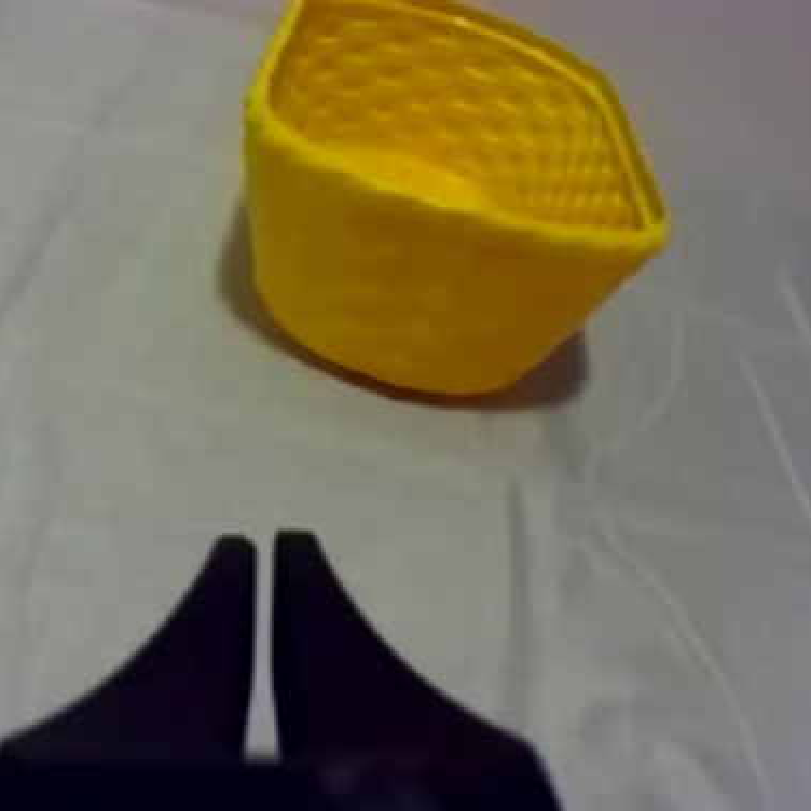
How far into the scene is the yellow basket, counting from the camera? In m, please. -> 0.317
